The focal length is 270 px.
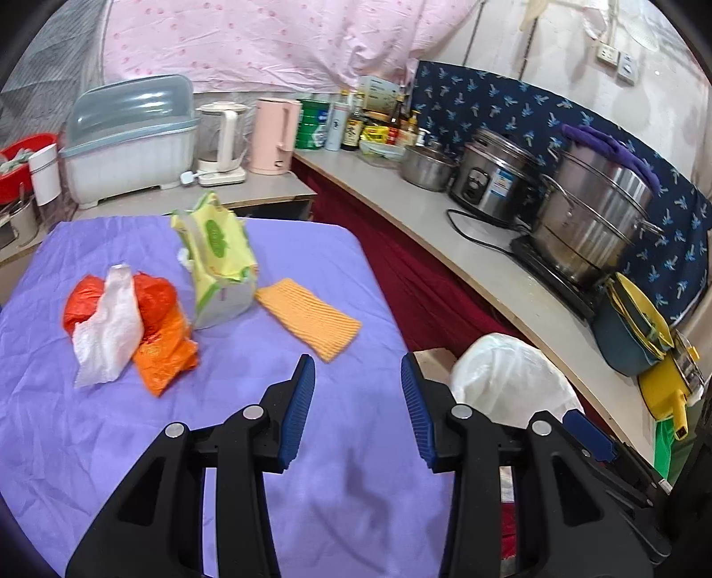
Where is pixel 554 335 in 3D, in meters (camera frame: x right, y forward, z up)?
(0.363, 0.403, -0.087)

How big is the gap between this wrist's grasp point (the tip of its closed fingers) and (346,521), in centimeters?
17.8

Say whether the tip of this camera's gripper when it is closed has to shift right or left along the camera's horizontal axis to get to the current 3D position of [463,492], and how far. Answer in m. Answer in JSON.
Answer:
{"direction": "right", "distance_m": 0.025}

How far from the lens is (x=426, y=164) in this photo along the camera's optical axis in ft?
2.533

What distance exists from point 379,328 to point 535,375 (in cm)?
29.2

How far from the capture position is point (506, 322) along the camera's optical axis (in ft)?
1.448

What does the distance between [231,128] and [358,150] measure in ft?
1.963

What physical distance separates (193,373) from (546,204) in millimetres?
741

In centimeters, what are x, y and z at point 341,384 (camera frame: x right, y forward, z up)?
(-1.7, 29.3, -10.7)

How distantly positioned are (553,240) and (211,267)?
2.173 ft

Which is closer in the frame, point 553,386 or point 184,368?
point 184,368

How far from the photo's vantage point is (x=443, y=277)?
561 millimetres

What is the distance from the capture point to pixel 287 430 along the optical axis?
7.3 cm

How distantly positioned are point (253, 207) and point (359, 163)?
0.427m

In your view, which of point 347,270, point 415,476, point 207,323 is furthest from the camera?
point 347,270

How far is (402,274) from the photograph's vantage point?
0.706 m

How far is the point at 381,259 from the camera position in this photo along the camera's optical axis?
748 mm

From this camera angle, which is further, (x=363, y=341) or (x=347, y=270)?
(x=347, y=270)

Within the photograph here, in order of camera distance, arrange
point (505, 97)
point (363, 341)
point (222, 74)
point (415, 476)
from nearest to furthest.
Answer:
point (415, 476) < point (363, 341) < point (222, 74) < point (505, 97)

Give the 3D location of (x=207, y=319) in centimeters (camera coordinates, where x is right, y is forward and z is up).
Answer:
(-17.1, 27.9, -3.5)

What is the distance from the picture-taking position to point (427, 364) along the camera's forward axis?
2.123 ft

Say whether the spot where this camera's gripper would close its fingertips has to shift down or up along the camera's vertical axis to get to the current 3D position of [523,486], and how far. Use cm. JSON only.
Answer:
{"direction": "down", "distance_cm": 2.1}

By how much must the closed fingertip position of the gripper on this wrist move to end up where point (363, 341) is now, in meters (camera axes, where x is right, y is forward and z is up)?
(0.009, 0.219, -0.033)

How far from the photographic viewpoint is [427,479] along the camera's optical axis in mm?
226

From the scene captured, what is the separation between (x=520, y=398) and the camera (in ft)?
1.313

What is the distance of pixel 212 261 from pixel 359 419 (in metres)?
0.231

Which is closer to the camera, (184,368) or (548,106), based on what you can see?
(184,368)
